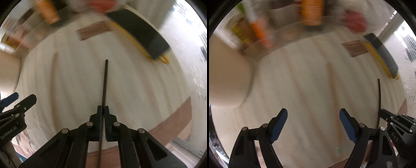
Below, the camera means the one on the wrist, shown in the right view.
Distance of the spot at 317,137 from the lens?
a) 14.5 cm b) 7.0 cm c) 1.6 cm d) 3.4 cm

a) 14.5 cm

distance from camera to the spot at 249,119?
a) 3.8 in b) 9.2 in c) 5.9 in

c) 5.9 in

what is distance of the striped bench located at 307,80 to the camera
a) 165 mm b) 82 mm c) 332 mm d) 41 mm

a) 165 mm

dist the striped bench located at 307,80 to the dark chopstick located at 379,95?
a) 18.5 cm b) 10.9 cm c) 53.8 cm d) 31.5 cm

a) 18.5 cm

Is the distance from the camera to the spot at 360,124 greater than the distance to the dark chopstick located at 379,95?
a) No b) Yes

a) No

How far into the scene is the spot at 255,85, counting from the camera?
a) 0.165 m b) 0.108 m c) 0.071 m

a) 0.165 m

